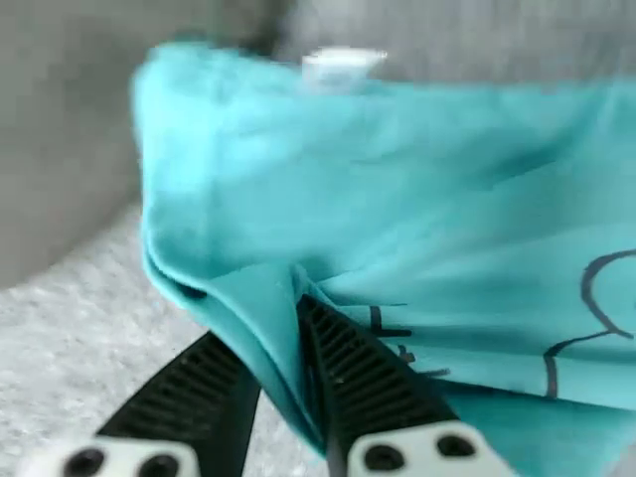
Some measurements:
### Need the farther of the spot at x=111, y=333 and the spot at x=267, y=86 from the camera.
spot at x=111, y=333

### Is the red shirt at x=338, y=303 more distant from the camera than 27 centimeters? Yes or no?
Not in the image

